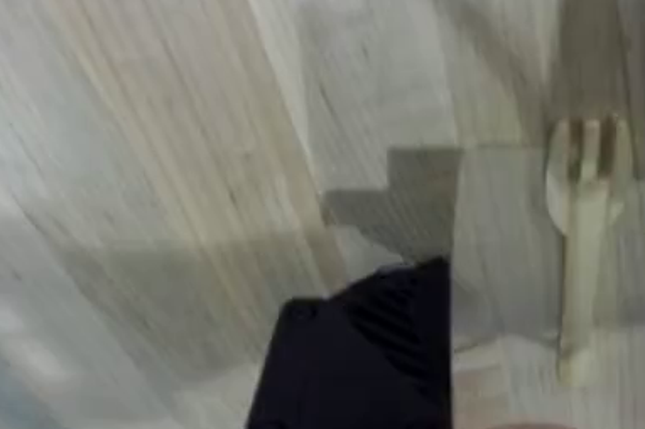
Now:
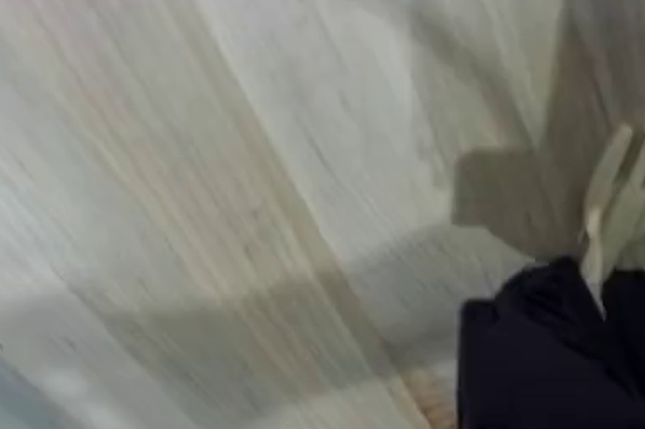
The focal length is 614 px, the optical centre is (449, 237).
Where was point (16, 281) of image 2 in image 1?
out of view
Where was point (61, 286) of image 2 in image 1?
[16, 211]
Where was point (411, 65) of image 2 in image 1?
[441, 18]
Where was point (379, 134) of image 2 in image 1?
[394, 88]
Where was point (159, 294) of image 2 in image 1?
[127, 233]
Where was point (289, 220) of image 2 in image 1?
[283, 169]
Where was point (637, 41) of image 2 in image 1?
out of view
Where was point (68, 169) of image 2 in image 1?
[43, 82]
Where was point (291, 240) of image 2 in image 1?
[281, 191]
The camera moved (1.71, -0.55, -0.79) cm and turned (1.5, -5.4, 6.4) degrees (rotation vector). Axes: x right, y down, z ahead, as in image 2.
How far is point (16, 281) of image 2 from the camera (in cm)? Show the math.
Same point in image 1: out of view, so can't triangulate
Estimated depth ≈ 20.8 cm
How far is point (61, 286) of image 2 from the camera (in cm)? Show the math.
Same point in image 1: (16, 211)
Lens distortion: small
Without the rotation = (16, 211) rotated by (-1.5, 5.4, -6.4) degrees = (98, 271)
Shift in x = 98 - 61 = 37 px
Pixels from centre = 98 - 449 = -351 px
Depth = (focal length · move right - pixels from centre · move ahead) / shift = (614 · 1.71 - (-351) · (-0.79)) / 37 = (1049.94 - 277.29) / 37 = 772.65 / 37 = 20.9 cm
